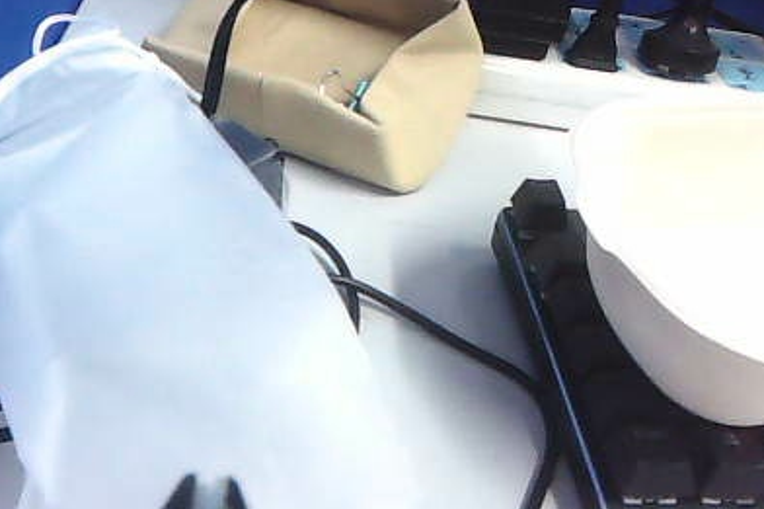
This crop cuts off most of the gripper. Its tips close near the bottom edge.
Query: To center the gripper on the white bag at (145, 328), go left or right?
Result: Left
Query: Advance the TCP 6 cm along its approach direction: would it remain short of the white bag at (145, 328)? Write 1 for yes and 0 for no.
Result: 1
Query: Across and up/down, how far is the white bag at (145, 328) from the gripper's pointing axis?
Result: Left: 3.2 cm / down: 7.8 cm
